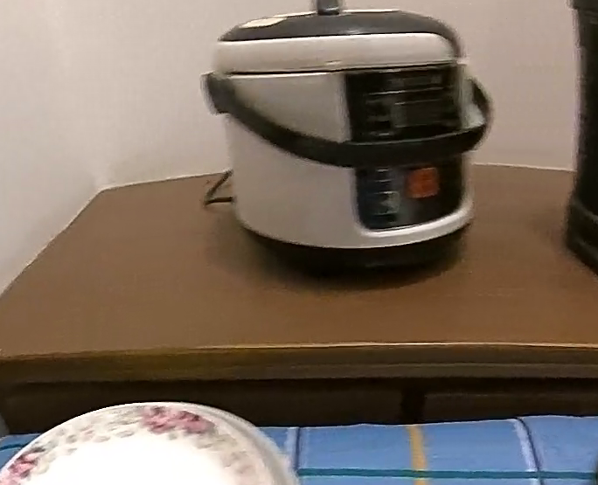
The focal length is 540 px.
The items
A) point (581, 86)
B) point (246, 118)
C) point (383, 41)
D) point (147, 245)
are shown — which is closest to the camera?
point (383, 41)

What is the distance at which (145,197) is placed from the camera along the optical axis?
0.68 m

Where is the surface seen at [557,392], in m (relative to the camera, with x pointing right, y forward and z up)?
(0.198, 0.361, -0.096)

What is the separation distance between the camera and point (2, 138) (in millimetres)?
494

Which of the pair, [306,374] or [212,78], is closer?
[306,374]

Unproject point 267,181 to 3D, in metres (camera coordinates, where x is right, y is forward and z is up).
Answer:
(-0.022, 0.410, 0.047)

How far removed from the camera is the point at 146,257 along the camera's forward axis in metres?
0.51

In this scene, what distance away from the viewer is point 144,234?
56.0 cm

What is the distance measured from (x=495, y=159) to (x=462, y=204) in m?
0.33

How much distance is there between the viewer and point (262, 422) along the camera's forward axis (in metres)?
0.38

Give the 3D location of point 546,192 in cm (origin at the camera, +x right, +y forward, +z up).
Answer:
(30.5, 61.7, 7.9)

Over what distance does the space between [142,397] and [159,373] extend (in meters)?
0.03

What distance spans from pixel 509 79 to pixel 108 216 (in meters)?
0.55

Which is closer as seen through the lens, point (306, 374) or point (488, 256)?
point (306, 374)

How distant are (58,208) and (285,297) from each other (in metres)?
0.34

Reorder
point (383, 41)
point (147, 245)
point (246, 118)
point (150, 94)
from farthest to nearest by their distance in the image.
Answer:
point (150, 94)
point (147, 245)
point (246, 118)
point (383, 41)

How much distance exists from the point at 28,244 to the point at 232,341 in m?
0.30

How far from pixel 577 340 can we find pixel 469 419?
10.2 cm

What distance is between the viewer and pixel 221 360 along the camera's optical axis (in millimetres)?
365

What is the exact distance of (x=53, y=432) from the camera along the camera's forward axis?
0.30 metres

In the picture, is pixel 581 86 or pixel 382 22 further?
pixel 581 86

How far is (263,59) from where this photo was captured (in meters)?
0.37

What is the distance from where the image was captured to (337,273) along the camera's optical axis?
0.45 m
